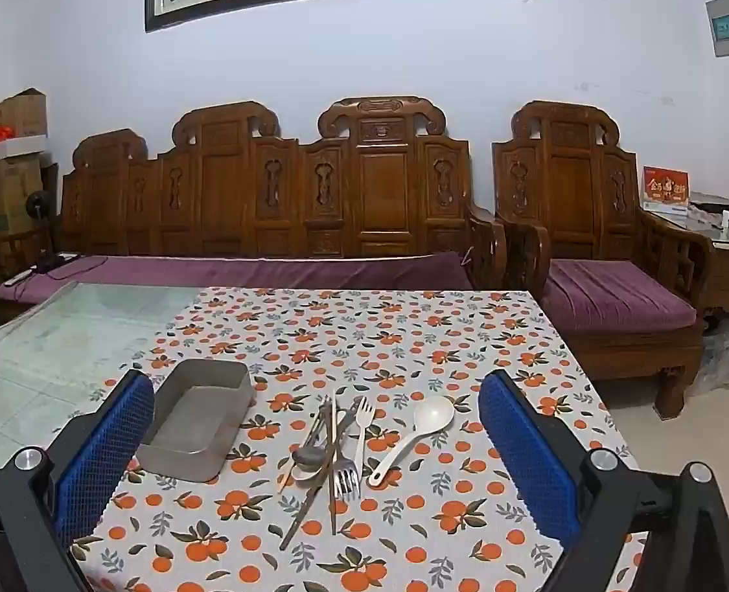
Input: The point at (567, 354): less than 0.5 meters from camera? True or false?
Output: false
Input: Depth of the point at (14, 125) from the viewer?
Output: 1.416 meters
Input: In this image, which is closer: the point at (317, 376) or the point at (547, 488)?
Output: the point at (547, 488)
